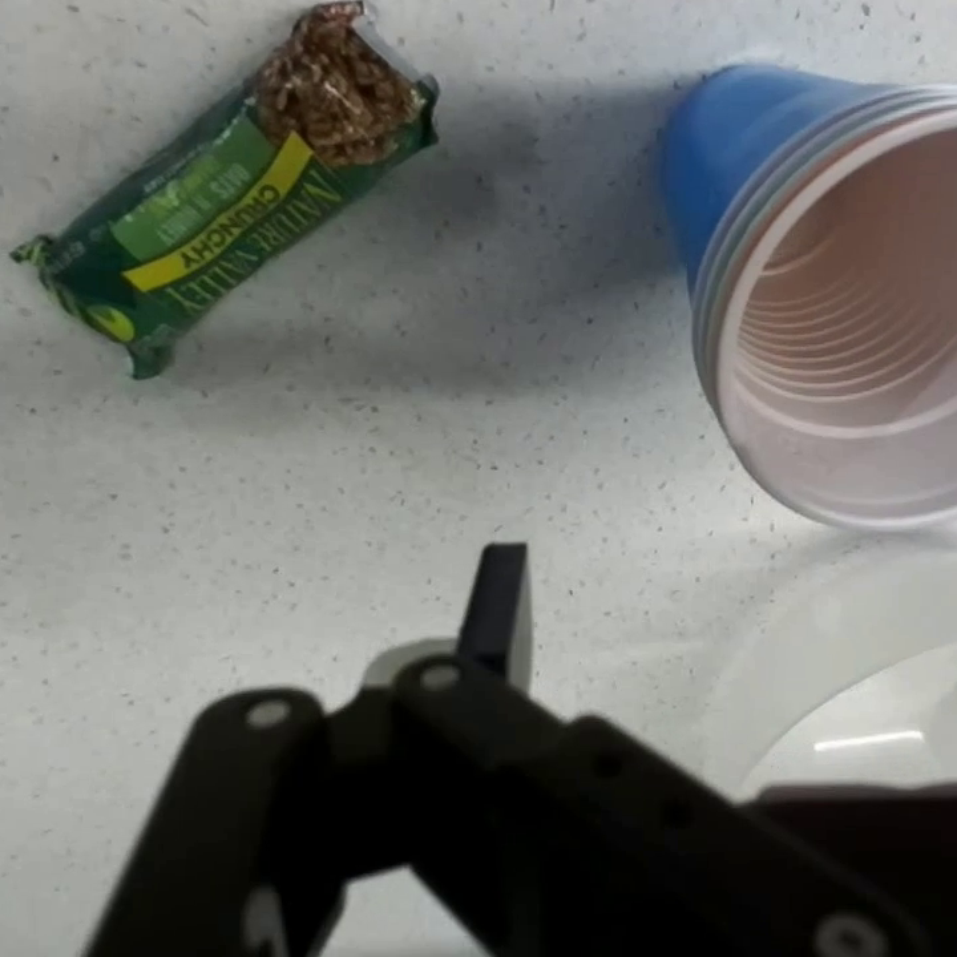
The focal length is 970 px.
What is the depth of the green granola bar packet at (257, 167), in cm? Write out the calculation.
Real size ~ 12.0 cm
Edge pixels: (78, 318), (394, 53)
Size in pixels = sqrt((394 - 78)**2 + (318 - 53)**2) = 412 px
Distance = focal length * real size / size in pixels = 970 * 12.0 / 412 = 28.3 cm
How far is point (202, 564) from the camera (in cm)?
36.3
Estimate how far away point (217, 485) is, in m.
0.346
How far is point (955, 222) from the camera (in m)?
0.246
